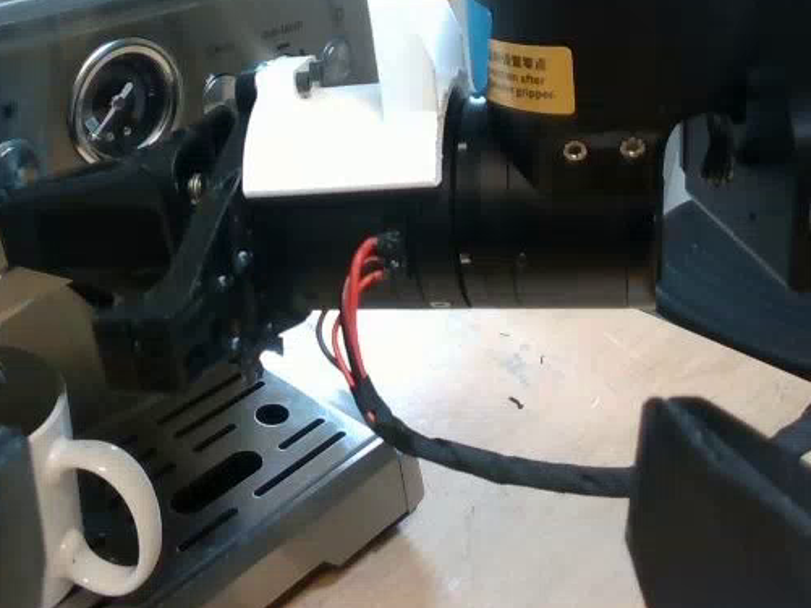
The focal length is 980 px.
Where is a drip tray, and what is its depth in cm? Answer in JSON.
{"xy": [277, 487], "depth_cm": 48.7}
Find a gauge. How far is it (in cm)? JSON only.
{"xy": [128, 83], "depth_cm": 32.7}
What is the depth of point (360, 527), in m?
0.507
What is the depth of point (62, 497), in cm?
40.2
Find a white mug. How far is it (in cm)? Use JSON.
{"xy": [31, 403], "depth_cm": 39.4}
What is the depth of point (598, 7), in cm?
19.1
